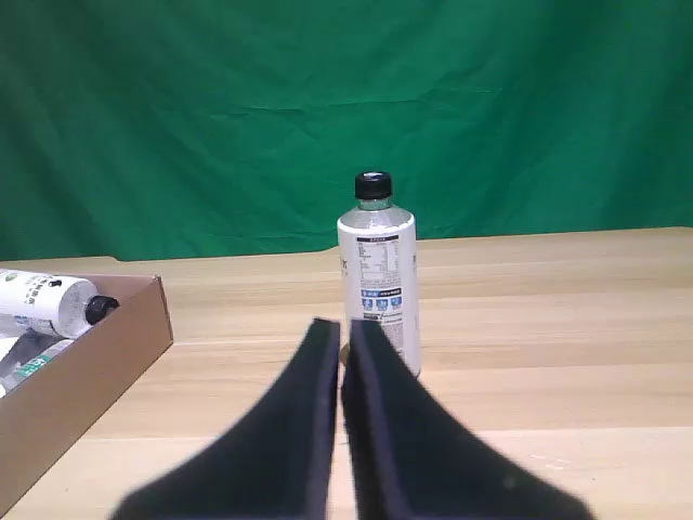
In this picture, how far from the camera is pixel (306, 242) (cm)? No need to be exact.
108 cm
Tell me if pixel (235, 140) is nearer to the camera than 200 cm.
Yes
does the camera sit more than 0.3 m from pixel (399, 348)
Yes
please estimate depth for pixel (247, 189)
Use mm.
1050 mm
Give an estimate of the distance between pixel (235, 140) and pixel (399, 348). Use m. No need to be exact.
0.68 m
